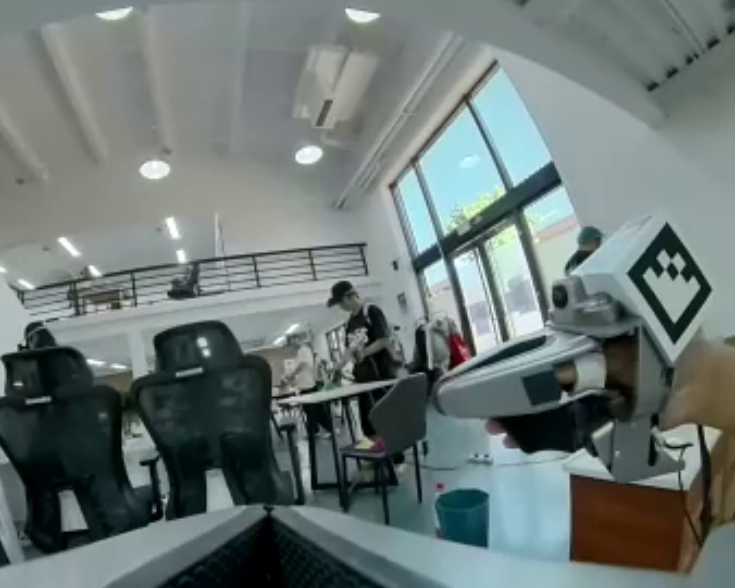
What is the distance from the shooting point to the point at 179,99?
174.81 inches

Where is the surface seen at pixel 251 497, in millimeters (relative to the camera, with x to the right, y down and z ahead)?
(-381, 719, 964)

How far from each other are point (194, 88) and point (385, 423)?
5.55m

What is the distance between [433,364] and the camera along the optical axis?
523.8 centimetres

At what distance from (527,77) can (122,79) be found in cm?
549.1

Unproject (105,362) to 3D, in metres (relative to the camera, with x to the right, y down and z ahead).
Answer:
(-4.784, 1.176, 4.693)

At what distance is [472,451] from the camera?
2.60 meters

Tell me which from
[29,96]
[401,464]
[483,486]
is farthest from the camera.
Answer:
[29,96]

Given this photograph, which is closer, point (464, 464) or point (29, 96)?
point (464, 464)

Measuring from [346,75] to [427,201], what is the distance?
2.52 m

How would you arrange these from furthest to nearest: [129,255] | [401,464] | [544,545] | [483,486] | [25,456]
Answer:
[129,255] > [401,464] > [483,486] > [544,545] > [25,456]

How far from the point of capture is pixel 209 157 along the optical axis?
587.7cm

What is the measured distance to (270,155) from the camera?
21.217 feet

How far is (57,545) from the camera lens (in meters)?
0.58

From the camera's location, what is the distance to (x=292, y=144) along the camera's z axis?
6.34 m

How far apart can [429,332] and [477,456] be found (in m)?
3.05

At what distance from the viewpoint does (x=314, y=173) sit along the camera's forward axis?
23.127 feet

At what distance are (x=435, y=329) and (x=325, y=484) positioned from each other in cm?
372.8

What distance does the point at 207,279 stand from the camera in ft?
18.81

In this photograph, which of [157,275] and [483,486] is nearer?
[483,486]

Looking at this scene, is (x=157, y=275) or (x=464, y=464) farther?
(x=157, y=275)

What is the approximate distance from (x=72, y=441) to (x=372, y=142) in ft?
20.45

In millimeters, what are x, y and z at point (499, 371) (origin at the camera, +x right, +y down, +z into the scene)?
(82, 45, 200)
